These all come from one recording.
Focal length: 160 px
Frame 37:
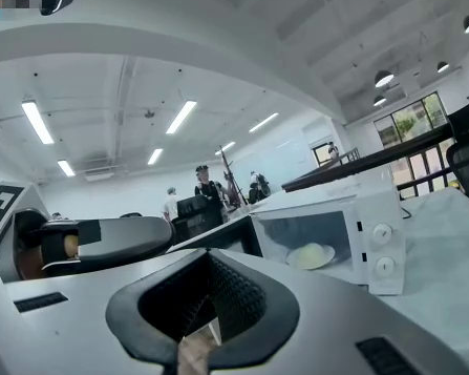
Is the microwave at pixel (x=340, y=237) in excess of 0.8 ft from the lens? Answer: yes
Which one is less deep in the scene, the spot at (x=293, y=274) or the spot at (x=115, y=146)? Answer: the spot at (x=293, y=274)
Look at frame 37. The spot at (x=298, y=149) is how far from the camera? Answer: 15.9 ft
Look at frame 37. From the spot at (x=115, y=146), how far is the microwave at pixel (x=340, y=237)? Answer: 17.0 ft
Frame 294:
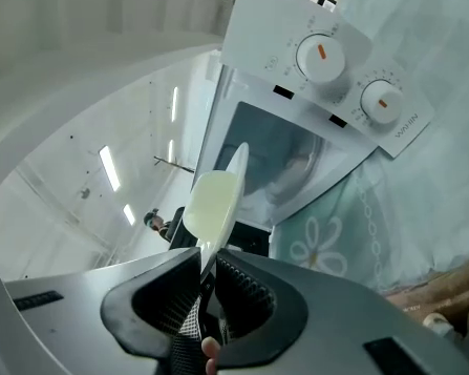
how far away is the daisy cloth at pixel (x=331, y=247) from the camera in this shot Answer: 0.8 ft
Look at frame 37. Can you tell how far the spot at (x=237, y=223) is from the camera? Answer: 1.7 ft
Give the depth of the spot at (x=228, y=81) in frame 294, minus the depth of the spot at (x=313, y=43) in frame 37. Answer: -7.5 ft
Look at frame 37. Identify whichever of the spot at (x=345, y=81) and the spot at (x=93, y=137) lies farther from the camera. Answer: the spot at (x=345, y=81)
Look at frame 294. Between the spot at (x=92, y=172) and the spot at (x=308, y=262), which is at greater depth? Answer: the spot at (x=92, y=172)
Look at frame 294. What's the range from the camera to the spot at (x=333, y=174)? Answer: 0.8 ft
